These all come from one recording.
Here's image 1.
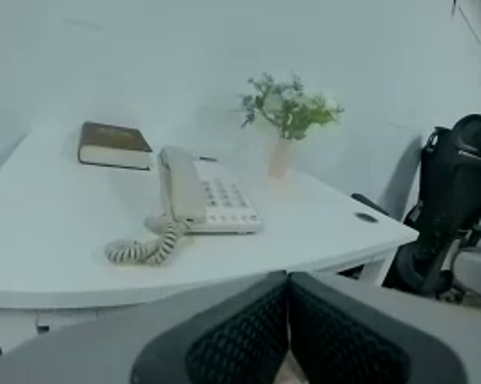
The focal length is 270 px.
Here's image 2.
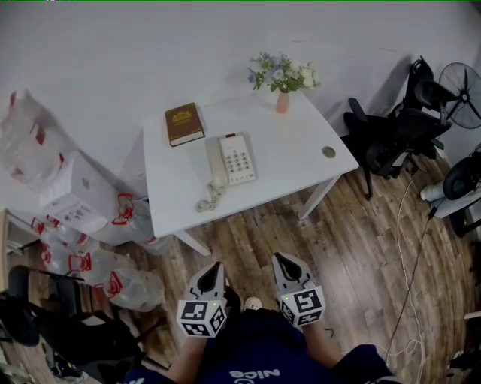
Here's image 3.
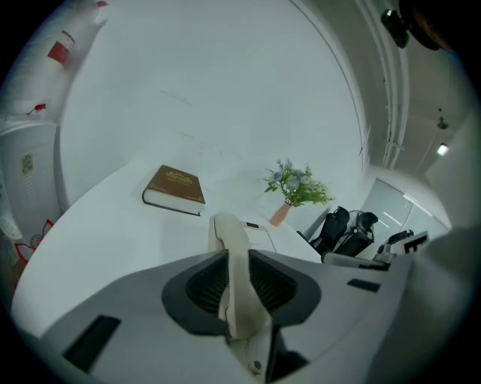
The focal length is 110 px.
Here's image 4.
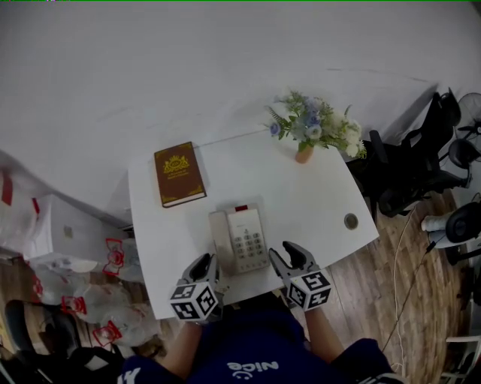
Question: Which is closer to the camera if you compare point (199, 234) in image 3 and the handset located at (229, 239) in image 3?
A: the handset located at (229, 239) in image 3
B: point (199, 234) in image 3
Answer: A: the handset located at (229, 239) in image 3

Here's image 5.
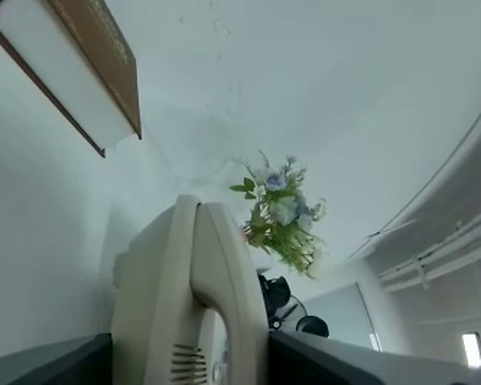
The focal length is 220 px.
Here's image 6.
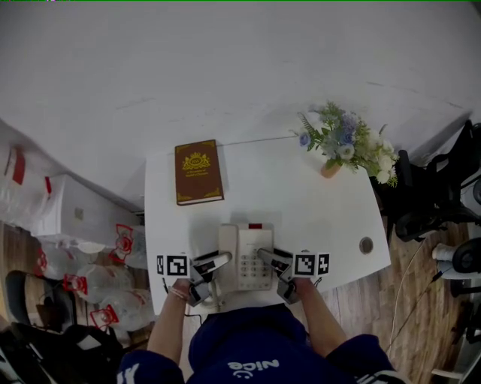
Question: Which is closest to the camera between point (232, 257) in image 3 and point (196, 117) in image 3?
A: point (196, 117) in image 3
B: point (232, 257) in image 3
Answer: B: point (232, 257) in image 3

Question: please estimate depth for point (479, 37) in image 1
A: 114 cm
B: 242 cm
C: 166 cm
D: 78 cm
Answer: C: 166 cm

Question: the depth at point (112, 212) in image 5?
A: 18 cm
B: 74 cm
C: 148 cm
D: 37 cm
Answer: A: 18 cm

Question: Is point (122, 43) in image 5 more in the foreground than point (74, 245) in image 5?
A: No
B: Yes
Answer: A: No

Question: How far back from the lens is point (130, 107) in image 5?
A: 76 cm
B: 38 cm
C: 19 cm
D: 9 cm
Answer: C: 19 cm

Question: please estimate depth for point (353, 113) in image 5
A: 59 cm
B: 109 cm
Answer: A: 59 cm

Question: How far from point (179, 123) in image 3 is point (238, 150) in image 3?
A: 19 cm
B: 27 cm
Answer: B: 27 cm

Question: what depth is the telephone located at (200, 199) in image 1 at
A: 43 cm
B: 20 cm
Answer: A: 43 cm

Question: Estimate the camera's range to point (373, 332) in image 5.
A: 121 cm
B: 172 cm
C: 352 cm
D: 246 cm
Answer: D: 246 cm

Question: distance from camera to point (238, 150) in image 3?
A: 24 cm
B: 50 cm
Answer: B: 50 cm

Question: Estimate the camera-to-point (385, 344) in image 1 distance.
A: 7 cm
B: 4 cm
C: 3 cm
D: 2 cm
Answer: A: 7 cm

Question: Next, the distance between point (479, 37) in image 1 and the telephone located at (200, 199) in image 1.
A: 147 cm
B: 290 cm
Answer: B: 290 cm

